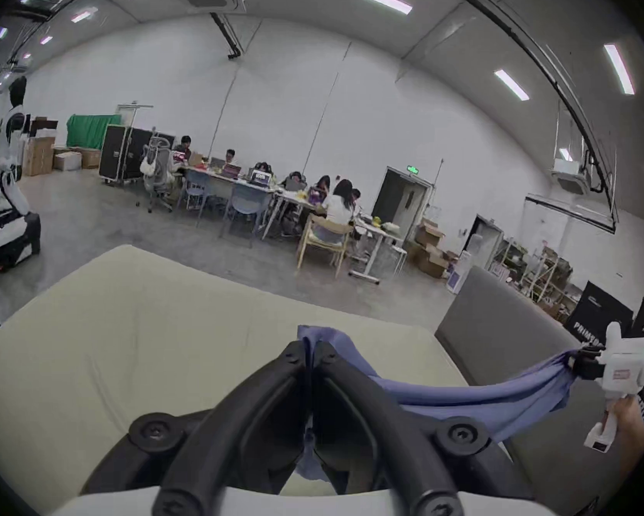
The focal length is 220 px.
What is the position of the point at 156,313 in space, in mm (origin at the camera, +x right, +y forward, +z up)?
(-617, 653, -217)

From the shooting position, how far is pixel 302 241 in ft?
9.597

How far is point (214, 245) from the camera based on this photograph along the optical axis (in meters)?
2.482

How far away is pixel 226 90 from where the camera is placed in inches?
165.91

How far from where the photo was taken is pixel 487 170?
220.61 inches

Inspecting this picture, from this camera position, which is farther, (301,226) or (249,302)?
(301,226)

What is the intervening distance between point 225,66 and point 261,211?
16.189 ft

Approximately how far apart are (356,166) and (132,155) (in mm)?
5354

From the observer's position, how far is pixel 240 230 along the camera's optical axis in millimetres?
3335

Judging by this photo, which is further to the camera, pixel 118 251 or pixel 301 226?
pixel 301 226

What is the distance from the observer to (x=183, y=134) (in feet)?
14.701

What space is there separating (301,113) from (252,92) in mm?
1441

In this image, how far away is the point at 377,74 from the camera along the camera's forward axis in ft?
14.484

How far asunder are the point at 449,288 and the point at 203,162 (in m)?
5.596

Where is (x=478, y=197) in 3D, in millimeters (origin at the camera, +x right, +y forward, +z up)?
(5232, 5940, 1928)

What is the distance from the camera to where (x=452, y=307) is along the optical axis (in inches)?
46.35

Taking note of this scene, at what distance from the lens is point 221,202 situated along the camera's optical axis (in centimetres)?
413.4

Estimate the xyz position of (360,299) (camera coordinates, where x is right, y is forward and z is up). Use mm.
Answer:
(462, 2553, -498)

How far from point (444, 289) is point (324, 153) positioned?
430.7cm

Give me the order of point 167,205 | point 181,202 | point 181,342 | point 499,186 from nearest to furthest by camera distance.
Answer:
point 181,342, point 167,205, point 181,202, point 499,186

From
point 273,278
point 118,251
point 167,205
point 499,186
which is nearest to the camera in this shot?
point 118,251

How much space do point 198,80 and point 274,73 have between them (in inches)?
84.87

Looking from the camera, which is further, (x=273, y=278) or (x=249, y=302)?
(x=273, y=278)
